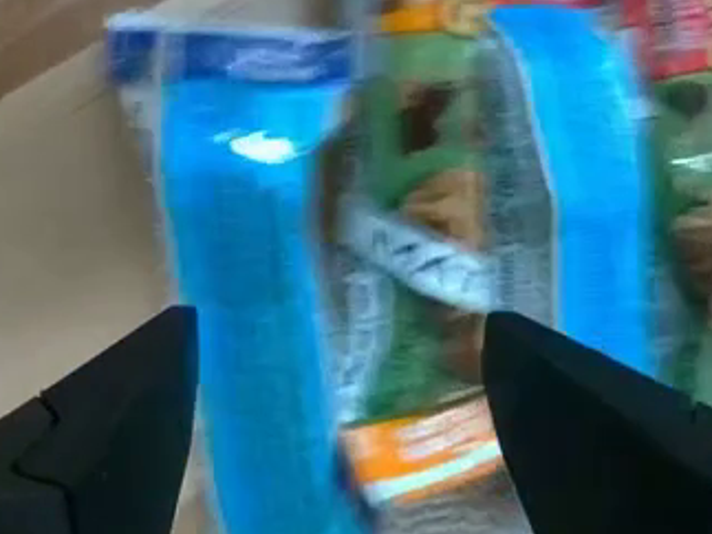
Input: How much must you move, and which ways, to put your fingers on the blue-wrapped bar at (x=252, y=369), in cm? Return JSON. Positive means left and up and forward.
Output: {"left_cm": 1.7, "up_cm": -1.4, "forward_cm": 1.6}
